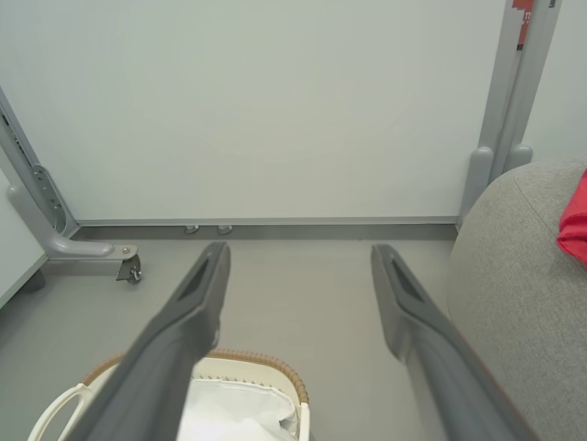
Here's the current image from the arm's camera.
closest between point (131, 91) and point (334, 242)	point (131, 91)
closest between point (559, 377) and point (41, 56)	point (559, 377)
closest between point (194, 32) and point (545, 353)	point (545, 353)
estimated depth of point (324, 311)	26.7 inches
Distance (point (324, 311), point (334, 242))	8.2 inches
